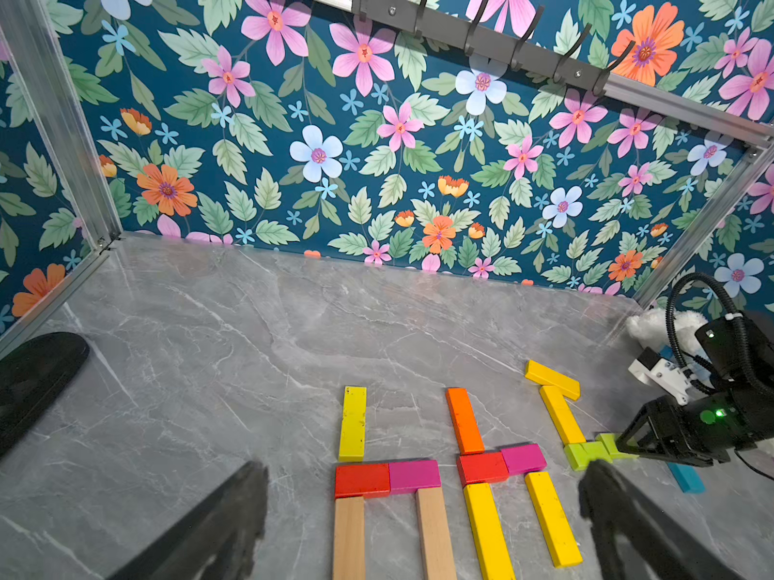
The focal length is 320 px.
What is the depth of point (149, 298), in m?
0.477
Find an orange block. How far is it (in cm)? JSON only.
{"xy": [458, 402], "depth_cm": 47.0}
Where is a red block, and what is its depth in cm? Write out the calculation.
Pixel: (362, 478)
Edge pixels: (335, 481), (389, 480)
Span in the image = √((389 − 335)² + (481 − 480)²) = 54 px
Actual span ≈ 5.8 cm
Depth = focal length × actual span ÷ span in the image = 320 × 5.8 ÷ 54 = 34.4 cm
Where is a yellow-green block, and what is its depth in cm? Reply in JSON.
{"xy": [555, 527], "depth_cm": 37.9}
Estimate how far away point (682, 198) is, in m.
0.694
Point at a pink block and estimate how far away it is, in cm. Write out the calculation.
Pixel: (410, 474)
Edge pixels: (390, 478), (439, 475)
Span in the image = √((439 − 390)² + (478 − 475)²) = 49 px
Actual span ≈ 5.9 cm
Depth = focal length × actual span ÷ span in the image = 320 × 5.9 ÷ 49 = 38.5 cm
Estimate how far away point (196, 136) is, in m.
0.513
